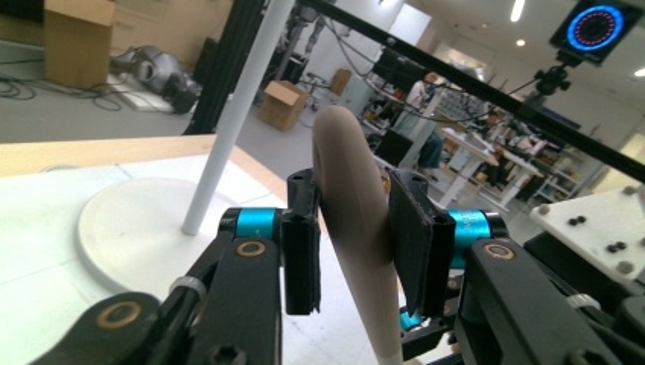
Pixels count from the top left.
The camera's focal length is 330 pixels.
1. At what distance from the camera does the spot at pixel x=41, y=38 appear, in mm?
Looks like 1825 millimeters.
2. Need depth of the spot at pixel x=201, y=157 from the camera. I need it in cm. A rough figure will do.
Roughly 54 centimeters from the viewpoint.
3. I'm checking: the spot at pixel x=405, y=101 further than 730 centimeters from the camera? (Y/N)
N
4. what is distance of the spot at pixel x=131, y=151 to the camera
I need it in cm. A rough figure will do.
Somewhere near 48 centimeters.
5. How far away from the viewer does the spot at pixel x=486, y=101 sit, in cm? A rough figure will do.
About 95 centimeters from the camera.
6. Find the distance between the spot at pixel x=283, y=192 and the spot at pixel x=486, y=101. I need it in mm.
That's roughly 691 millimeters.
